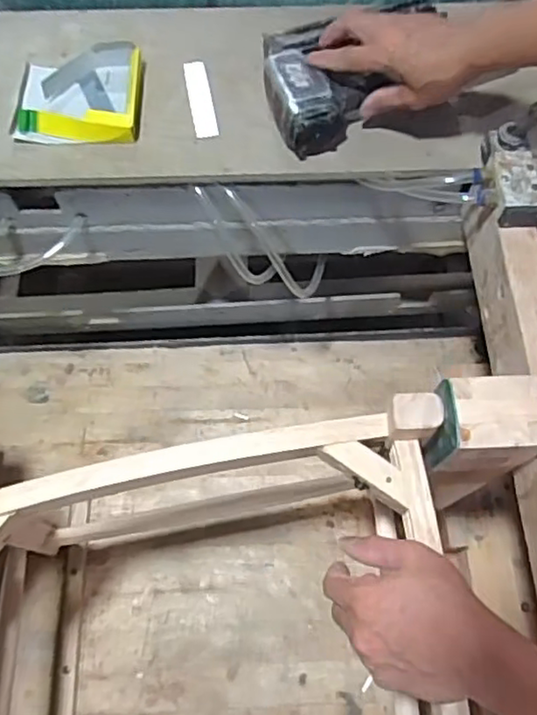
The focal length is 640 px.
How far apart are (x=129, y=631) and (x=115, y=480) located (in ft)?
1.437

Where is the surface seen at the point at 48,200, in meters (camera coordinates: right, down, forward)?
(-0.250, -0.179, 0.730)

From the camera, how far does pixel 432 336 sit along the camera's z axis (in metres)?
1.078

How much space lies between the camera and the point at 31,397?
1026 millimetres

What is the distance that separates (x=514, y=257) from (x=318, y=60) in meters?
0.284

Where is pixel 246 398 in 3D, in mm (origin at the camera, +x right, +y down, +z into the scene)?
(-35, 63, 1025)

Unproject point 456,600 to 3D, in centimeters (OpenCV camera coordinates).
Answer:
(14.0, 17.9, 48.6)

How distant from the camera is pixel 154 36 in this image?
2.472ft

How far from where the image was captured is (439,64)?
58.5 cm

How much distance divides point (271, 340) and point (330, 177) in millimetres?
421

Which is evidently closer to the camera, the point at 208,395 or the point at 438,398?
the point at 438,398

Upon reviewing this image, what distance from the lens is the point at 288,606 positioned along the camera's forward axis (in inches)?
36.18

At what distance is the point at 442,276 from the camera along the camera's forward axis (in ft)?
3.545

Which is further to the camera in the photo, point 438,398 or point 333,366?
point 333,366

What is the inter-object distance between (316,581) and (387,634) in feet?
1.497

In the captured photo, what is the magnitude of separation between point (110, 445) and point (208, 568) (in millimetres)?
235

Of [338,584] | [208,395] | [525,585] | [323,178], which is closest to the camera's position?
[338,584]

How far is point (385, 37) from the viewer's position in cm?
59.5

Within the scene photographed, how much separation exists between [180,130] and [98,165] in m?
0.098

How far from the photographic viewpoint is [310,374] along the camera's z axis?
1046 millimetres

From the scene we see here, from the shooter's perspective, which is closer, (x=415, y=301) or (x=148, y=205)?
(x=148, y=205)

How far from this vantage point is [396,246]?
32.55 inches

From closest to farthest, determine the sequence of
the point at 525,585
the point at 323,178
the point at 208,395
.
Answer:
1. the point at 323,178
2. the point at 525,585
3. the point at 208,395
